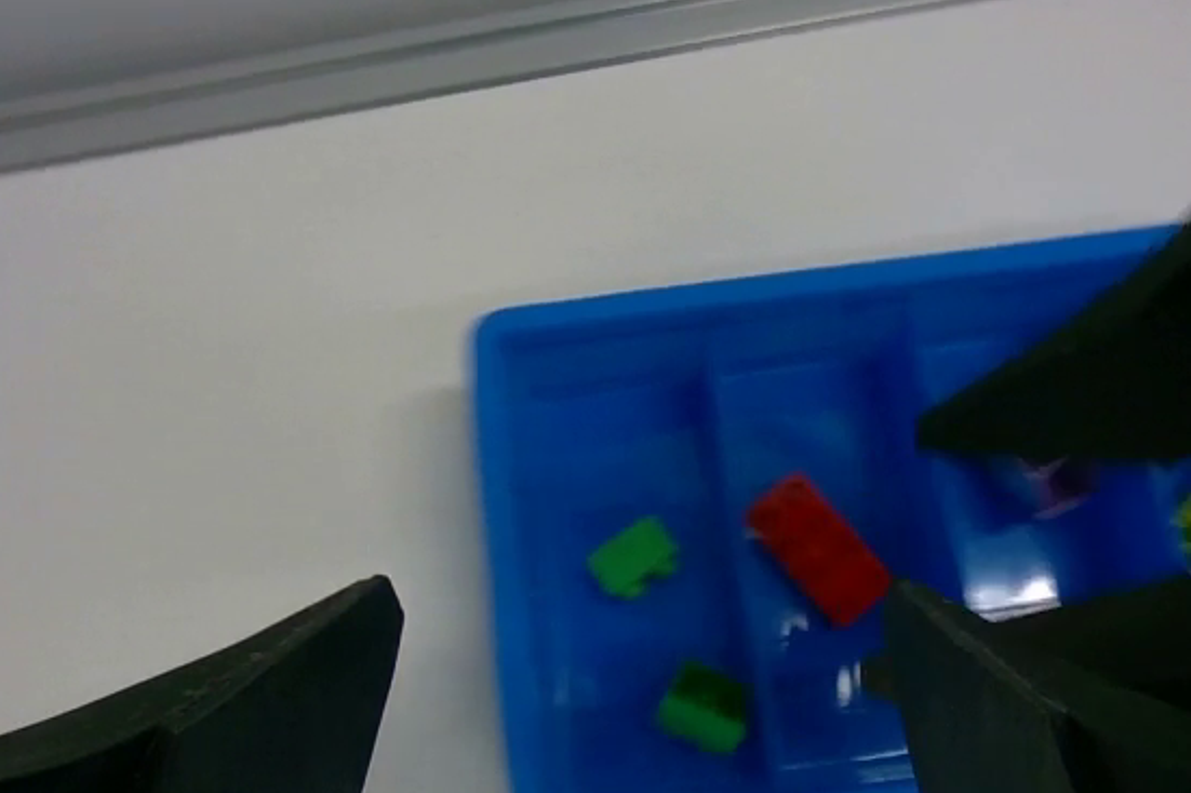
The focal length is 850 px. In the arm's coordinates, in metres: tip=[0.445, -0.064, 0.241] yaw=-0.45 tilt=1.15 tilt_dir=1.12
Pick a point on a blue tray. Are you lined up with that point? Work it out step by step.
Blue tray: at (664, 405)
Going straight down, the gripper lands at: (666, 681)
Error right in the image ≈ 0.000 m
Error up in the image ≈ 0.123 m
Image right, in the arm's axes = (cos(yaw), sin(yaw)) = (cos(-0.45), sin(-0.45)) = (0.900, -0.435)
Image up, in the arm's axes = (-sin(yaw), cos(yaw)) = (0.435, 0.900)
Move = error right · image right + error up · image up = 0.000 · (0.900, -0.435) + 0.123 · (0.435, 0.900) = (0.054, 0.111) m
Target = tip + move = (0.445, -0.064) + (0.054, 0.111) = (0.499, 0.047) m
Distance to move = √(0.054² + 0.111²) = 0.123 m
Lined up (within 0.02 m)? 0.123 ≥ 0.02, so no
